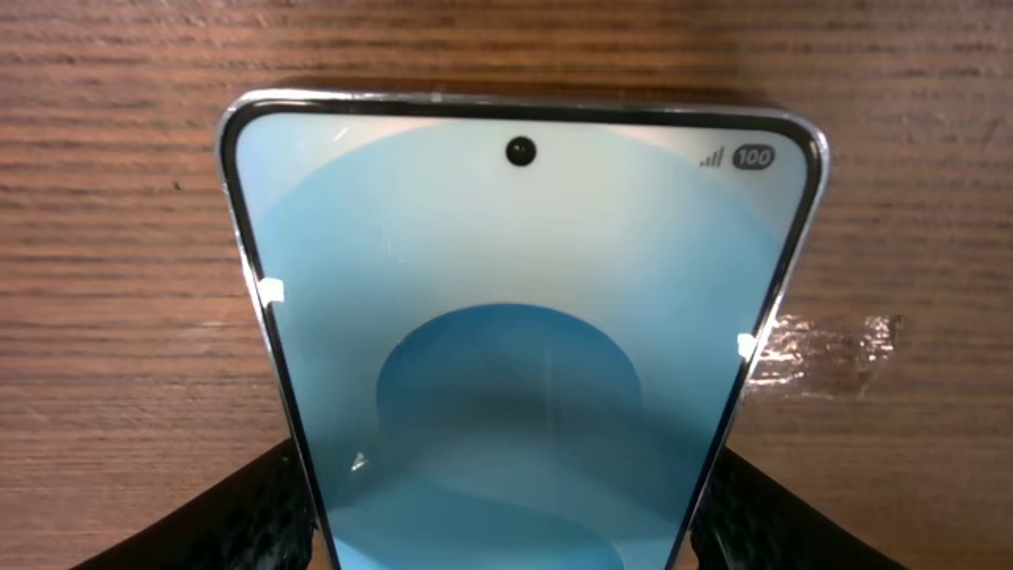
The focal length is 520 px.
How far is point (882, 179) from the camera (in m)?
0.071
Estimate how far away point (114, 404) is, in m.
0.091
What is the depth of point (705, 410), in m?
0.079
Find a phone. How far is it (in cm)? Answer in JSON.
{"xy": [518, 258], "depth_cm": 6.6}
